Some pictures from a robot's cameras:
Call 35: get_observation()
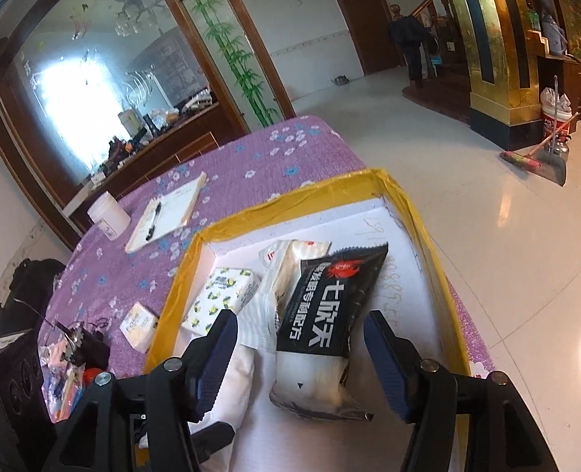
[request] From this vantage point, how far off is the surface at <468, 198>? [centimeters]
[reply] It's 115.5 cm away.
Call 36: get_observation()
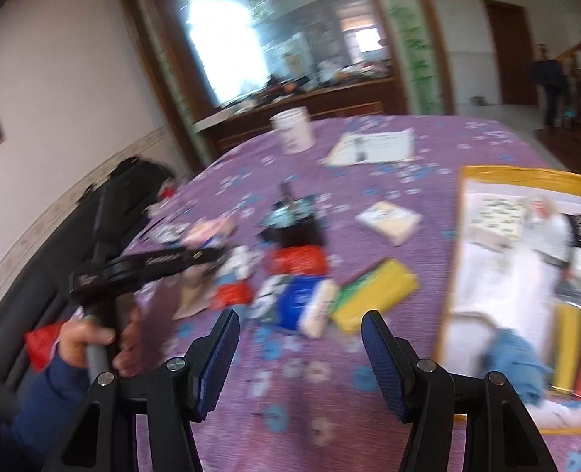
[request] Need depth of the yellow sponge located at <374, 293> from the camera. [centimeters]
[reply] Somewhere near 20.7 cm.
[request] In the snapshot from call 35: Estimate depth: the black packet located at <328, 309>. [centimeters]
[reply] The camera is 14.5 cm from the black packet located at <328, 309>.
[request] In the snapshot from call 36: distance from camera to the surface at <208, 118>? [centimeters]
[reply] Somewhere near 141.6 cm.
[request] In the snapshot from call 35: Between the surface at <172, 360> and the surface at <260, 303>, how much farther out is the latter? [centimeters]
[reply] Estimated 9.5 cm.
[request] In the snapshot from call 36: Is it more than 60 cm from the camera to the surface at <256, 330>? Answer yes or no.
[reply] no
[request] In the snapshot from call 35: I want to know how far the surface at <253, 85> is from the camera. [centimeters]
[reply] It's roughly 113.8 cm from the lens.
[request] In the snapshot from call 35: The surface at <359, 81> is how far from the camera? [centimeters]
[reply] It's about 367.6 cm away.
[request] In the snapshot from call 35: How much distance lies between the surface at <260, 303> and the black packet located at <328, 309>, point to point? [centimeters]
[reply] 5.0 cm or so.
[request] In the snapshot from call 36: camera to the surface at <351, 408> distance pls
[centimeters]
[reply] The surface at <351, 408> sits about 14.9 cm away.
